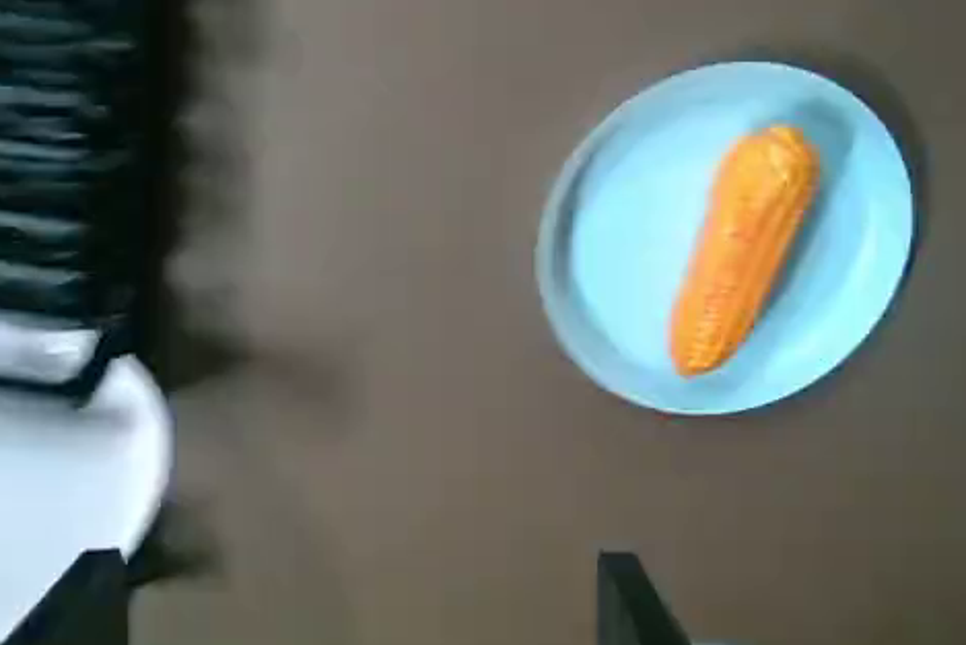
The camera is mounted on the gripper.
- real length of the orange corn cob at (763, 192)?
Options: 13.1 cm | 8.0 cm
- 13.1 cm
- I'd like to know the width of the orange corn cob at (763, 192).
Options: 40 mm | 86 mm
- 40 mm
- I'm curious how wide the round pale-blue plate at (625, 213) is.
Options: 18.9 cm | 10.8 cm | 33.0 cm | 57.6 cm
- 18.9 cm
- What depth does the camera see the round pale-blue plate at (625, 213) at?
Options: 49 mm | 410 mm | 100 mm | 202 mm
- 410 mm
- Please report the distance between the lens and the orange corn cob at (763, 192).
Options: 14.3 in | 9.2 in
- 14.3 in
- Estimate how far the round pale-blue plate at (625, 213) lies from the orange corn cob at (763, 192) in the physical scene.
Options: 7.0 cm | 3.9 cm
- 7.0 cm
